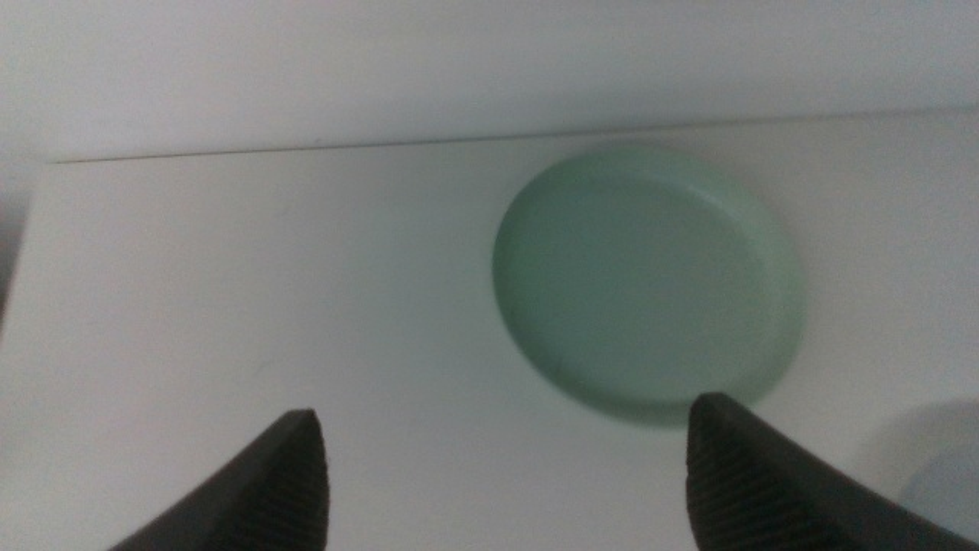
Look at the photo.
Estimate the green bowl at 650,276's real width, not how big it looks in the image.
A: 16.8in
B: 36.8in
C: 7.6in
D: 80.8in
Answer:
C
